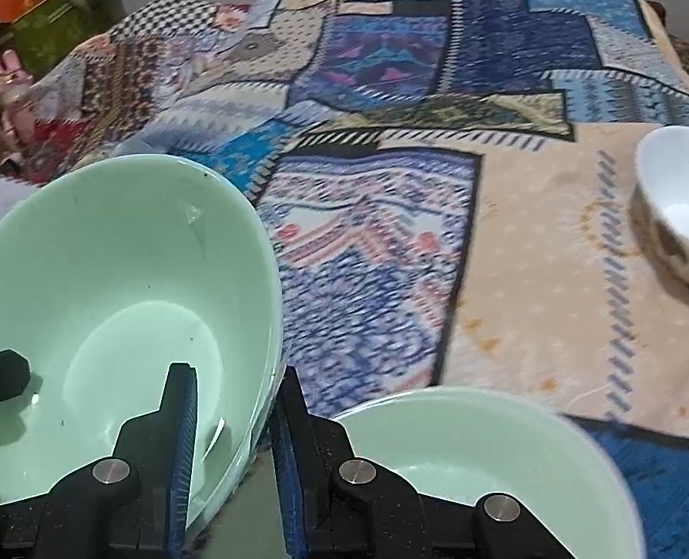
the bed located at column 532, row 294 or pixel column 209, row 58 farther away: Pixel column 209, row 58
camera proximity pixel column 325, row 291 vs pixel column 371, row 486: Pixel column 371, row 486
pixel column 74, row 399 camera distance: 0.15 m
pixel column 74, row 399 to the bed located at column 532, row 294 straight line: 0.24 m
